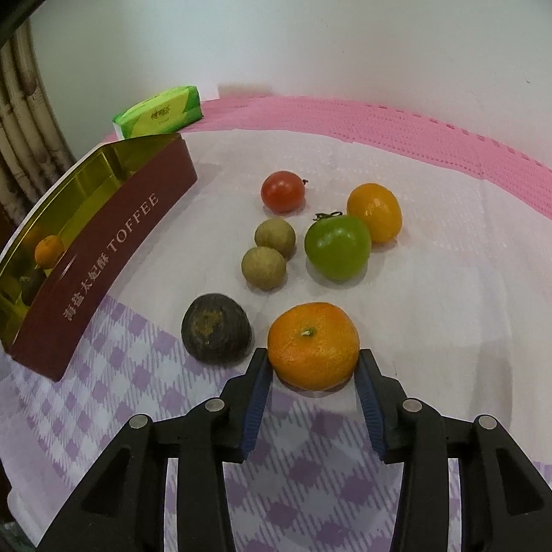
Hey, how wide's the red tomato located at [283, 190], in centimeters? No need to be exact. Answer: 3
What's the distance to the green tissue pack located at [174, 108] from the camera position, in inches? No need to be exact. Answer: 11
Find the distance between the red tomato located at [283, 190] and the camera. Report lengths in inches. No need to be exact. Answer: 7
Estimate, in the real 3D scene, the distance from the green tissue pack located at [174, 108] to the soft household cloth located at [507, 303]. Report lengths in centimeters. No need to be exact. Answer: 46
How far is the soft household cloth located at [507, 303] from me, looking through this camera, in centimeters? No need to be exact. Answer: 14
